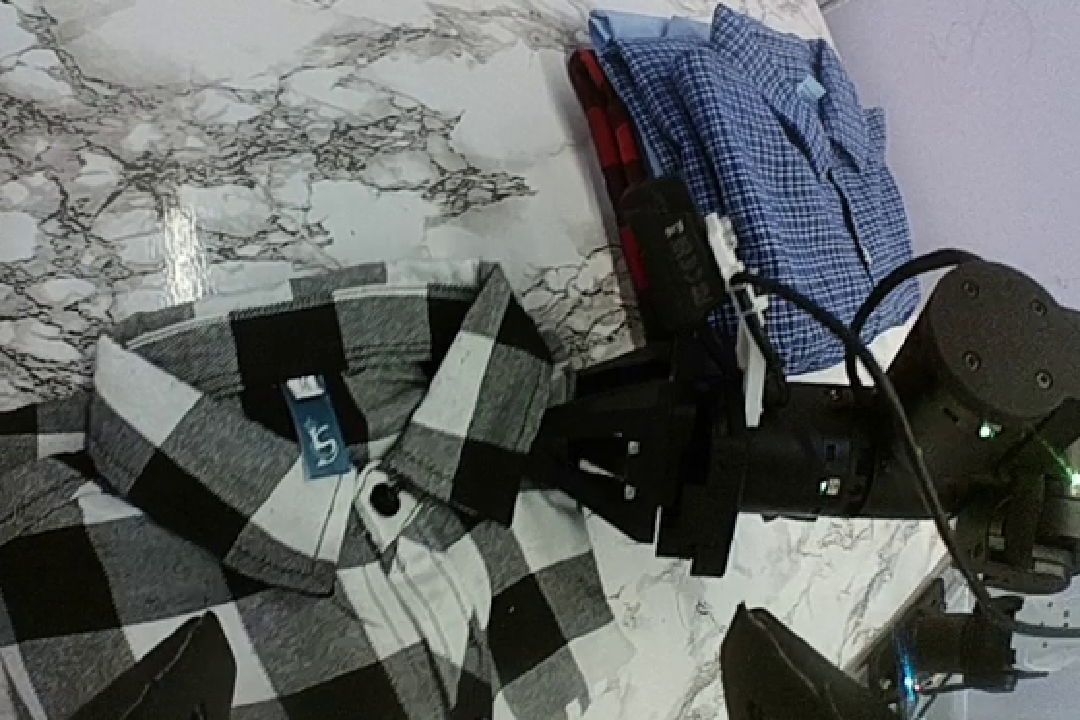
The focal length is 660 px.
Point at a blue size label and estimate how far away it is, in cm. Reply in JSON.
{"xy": [315, 420], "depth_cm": 21.7}
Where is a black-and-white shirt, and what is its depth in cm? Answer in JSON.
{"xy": [406, 600], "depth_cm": 21.8}
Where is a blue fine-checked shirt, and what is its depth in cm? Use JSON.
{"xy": [751, 111], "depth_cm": 32.1}
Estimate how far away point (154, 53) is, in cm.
25.3
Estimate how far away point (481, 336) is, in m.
0.25
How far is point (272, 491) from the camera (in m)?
0.20
